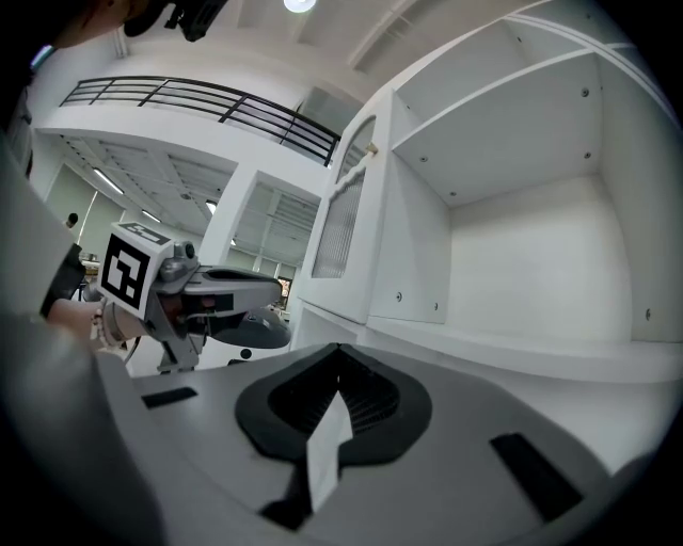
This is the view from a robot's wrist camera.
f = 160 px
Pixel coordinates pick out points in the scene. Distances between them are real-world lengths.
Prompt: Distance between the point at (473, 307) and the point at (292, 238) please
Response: 3510 mm

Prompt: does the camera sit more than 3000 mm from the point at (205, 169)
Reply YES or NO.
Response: NO

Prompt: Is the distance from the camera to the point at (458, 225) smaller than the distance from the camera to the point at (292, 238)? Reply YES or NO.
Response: YES

